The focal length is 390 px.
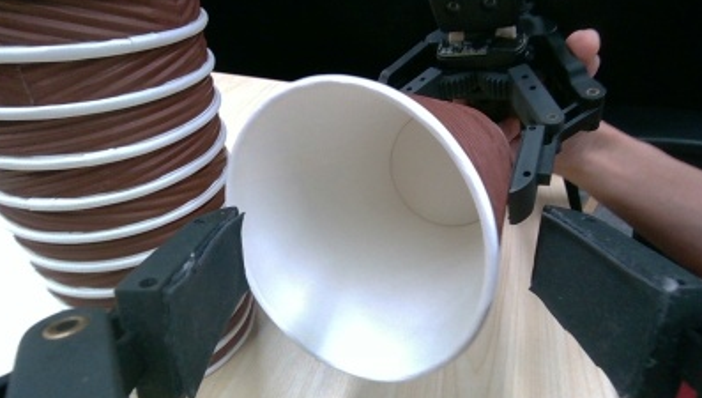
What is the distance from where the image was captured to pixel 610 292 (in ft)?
0.234

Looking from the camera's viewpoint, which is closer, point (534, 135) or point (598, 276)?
point (598, 276)

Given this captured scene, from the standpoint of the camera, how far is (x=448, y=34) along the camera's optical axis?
0.219m

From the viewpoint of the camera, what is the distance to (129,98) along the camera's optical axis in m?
0.116

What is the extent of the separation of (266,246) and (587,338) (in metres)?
0.094

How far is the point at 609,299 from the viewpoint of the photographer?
7.2 centimetres

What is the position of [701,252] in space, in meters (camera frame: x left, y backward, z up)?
(-0.222, -0.240, -0.034)

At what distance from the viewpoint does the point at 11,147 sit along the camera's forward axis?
0.112 meters

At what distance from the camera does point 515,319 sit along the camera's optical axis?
0.756 ft

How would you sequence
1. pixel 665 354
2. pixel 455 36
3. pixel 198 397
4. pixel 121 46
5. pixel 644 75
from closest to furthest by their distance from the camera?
1. pixel 665 354
2. pixel 121 46
3. pixel 198 397
4. pixel 455 36
5. pixel 644 75

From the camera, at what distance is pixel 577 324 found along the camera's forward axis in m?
0.081

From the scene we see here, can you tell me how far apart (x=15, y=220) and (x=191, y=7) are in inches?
3.75

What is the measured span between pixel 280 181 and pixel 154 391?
74 millimetres

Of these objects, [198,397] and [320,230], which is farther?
[198,397]

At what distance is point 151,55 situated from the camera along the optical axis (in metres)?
0.118

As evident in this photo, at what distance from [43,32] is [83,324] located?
82mm

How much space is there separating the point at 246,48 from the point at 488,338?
2.349 ft

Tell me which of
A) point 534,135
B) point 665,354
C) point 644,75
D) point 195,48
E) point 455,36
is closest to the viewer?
point 665,354

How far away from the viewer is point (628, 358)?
0.067 meters

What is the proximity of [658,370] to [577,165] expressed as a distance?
22.4 centimetres

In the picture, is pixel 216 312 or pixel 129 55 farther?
pixel 129 55

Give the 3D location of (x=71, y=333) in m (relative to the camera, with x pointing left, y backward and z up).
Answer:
(0.044, -0.060, -0.021)

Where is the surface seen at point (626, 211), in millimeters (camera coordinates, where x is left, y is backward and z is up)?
(-186, -257, -8)
